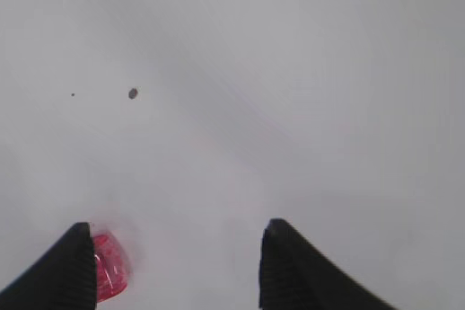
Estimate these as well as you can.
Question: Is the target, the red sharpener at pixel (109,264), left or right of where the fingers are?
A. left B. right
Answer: A

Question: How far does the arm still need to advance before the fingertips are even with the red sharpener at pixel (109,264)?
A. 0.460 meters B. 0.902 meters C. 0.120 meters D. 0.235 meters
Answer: C

